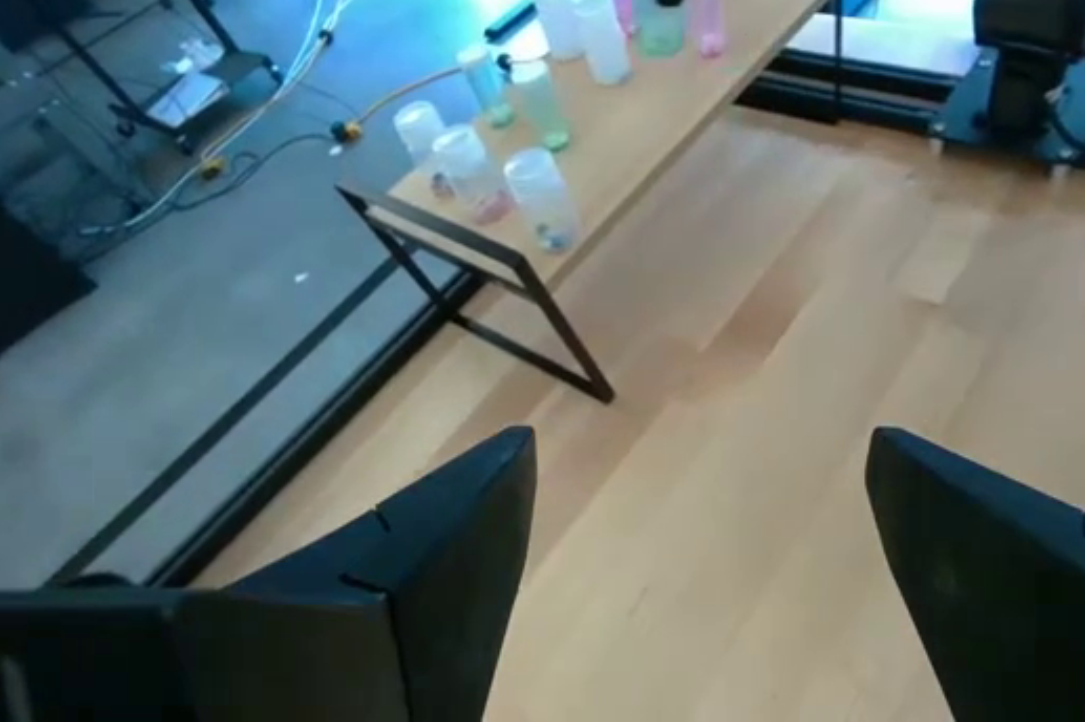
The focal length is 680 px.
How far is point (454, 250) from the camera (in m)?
0.47
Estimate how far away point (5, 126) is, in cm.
261.5
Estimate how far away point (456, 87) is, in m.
2.75
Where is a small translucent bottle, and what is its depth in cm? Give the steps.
Location: (475, 57)
Endpoints: (469, 47), (507, 124)
Apparent size = sqrt((507 - 469)^2 + (124 - 47)^2) = 86 px
Real size: about 6.5 cm
Depth = focal length * real size / apparent size = 680 * 6.5 / 86 = 51.4 cm
